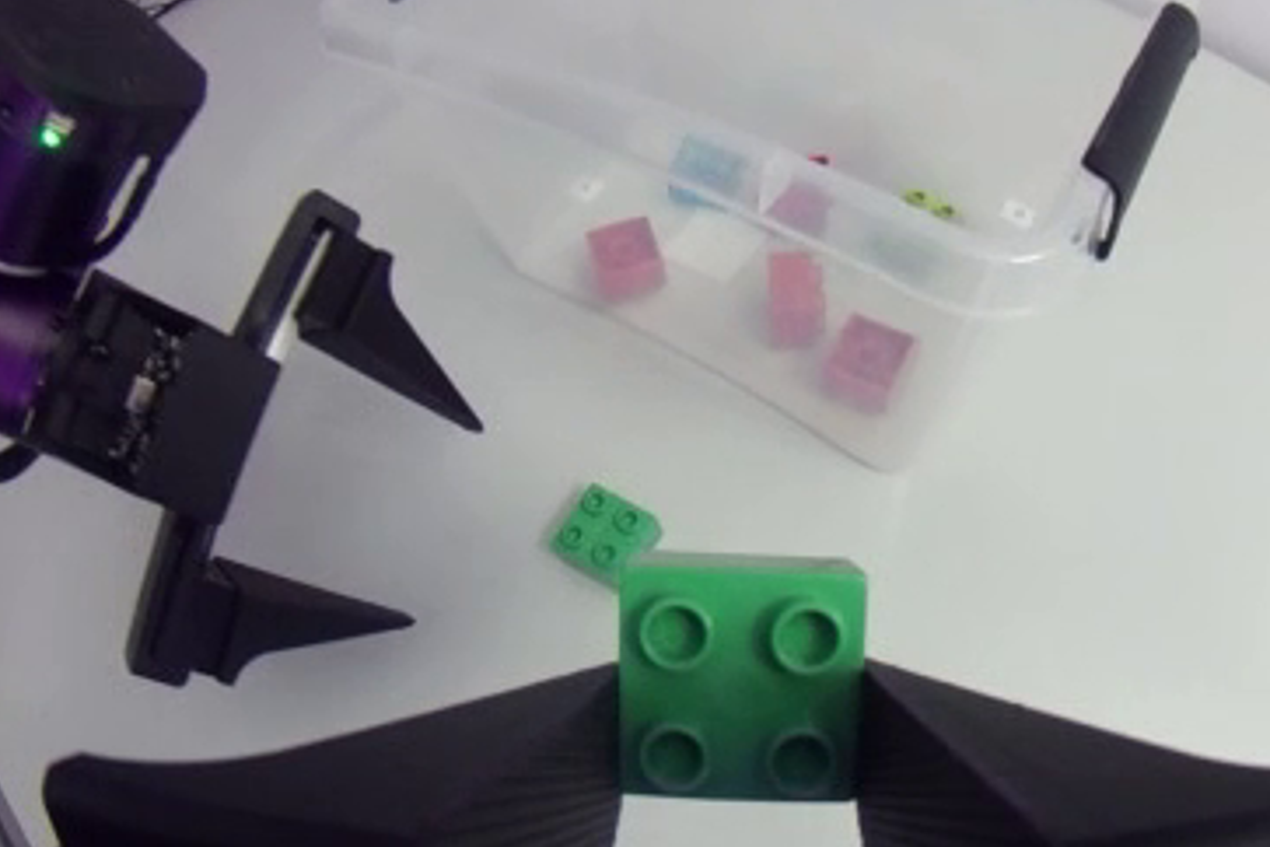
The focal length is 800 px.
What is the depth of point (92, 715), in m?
0.301
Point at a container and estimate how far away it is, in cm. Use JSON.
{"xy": [467, 166], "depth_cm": 30.6}
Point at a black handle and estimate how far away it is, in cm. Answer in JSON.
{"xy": [1142, 92], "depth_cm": 17.8}
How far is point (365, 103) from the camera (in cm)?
46.8
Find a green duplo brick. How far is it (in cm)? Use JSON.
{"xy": [750, 684], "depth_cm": 9.5}
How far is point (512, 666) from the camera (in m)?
0.308
